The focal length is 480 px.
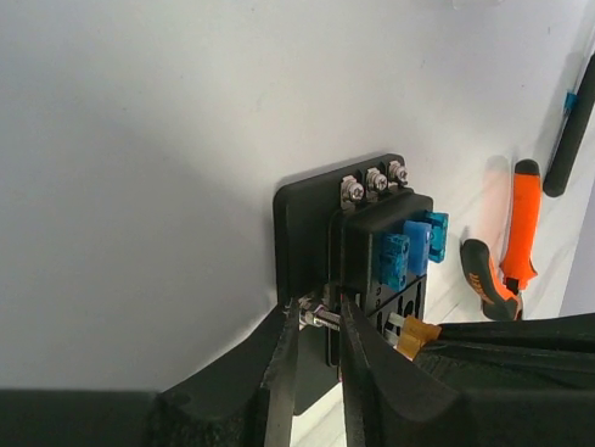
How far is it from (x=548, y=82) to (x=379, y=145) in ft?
0.746

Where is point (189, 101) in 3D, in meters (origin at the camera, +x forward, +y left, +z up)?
(0.116, 0.026, 0.029)

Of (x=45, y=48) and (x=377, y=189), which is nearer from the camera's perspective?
(x=45, y=48)

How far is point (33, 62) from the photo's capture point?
90 millimetres

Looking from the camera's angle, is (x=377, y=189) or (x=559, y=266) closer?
(x=377, y=189)

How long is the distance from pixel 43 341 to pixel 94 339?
0.011m

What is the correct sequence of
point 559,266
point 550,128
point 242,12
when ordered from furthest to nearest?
point 559,266, point 550,128, point 242,12

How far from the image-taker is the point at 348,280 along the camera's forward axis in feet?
0.530

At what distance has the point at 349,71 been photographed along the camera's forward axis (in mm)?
160

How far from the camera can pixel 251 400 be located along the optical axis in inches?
2.83

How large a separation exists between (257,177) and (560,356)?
99 millimetres

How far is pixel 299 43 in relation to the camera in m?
0.140

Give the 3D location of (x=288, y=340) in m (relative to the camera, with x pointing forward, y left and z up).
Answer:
(0.109, 0.002, -0.027)

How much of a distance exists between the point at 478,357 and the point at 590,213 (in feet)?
1.894

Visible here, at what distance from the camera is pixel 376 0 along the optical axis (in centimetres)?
16.4

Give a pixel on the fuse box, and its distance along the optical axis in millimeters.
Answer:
(372, 240), 153 millimeters

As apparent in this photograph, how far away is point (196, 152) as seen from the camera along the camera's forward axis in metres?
0.121

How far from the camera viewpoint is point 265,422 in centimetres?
6.7
